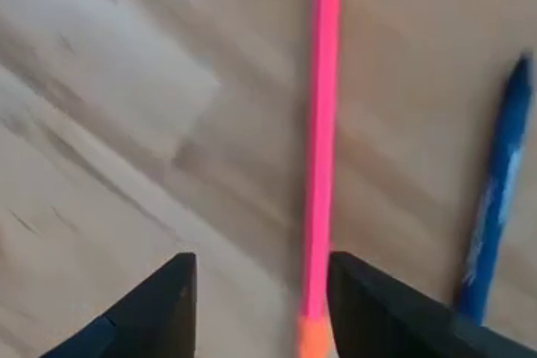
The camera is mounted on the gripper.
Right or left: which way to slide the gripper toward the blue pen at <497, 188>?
right

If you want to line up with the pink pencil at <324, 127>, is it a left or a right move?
right

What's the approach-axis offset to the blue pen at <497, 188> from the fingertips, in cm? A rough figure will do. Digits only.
4

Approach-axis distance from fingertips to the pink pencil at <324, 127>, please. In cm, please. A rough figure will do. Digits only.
6

